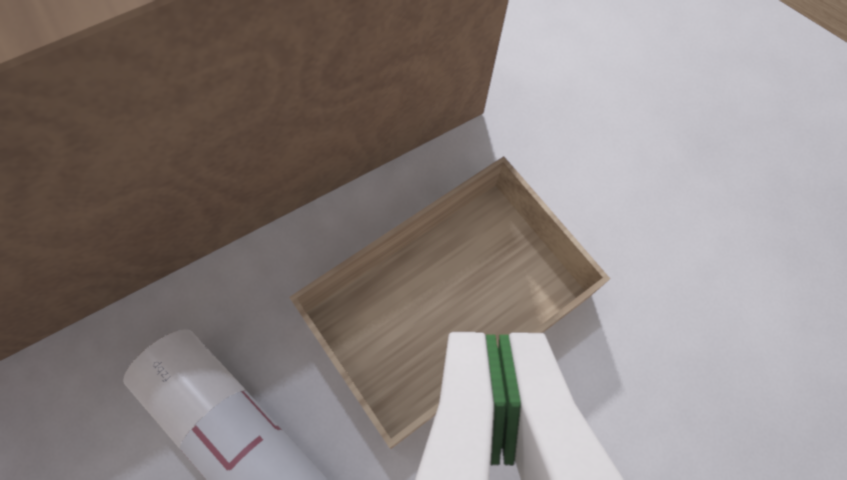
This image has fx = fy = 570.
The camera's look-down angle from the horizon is 69 deg.
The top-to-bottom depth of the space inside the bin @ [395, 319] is 0.6 inches.
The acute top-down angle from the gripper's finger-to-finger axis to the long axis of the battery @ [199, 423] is 43 deg.
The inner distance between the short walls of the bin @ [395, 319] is 2.9 inches.
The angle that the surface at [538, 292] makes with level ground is 0 deg.
